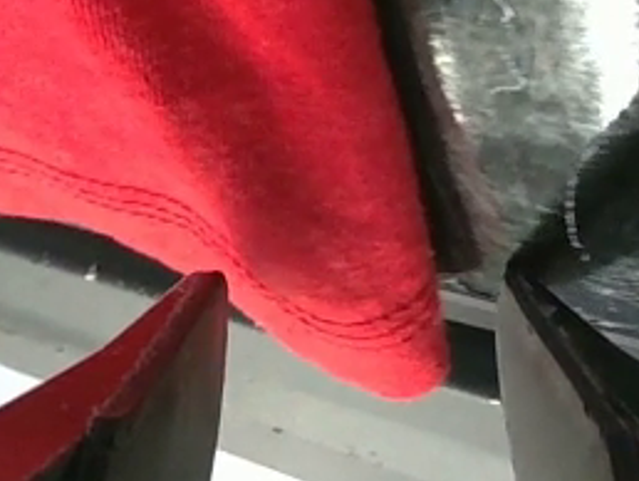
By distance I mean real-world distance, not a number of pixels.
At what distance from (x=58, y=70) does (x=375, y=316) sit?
56 millimetres

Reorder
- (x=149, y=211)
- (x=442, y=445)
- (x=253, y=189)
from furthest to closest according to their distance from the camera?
1. (x=442, y=445)
2. (x=149, y=211)
3. (x=253, y=189)

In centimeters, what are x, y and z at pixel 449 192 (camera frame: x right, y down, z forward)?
(1.8, -0.7, 13.6)

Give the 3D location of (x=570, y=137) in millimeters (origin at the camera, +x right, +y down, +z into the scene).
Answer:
(30, -12, 112)

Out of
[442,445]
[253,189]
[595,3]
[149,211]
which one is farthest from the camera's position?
[442,445]

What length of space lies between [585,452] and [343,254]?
0.161 feet

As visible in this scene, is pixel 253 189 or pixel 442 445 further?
pixel 442 445

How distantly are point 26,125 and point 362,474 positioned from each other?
0.17 metres

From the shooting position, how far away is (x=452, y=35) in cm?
10.6

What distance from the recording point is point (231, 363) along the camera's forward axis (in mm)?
253

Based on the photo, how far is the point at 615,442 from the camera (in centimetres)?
8.4

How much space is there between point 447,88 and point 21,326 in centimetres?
24.6

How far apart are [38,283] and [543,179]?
188mm

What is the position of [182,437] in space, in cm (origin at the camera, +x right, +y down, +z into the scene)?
(-1.6, 2.3, 11.6)

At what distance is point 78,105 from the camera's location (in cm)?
13.9

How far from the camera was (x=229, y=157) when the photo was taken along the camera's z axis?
0.398ft

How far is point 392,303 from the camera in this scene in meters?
0.14

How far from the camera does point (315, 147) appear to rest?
0.384 feet

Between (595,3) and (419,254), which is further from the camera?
(419,254)

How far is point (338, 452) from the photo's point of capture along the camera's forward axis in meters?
0.28

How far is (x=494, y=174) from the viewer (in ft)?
0.41

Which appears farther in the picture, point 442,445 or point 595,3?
point 442,445

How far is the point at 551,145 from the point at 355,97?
2.5 cm
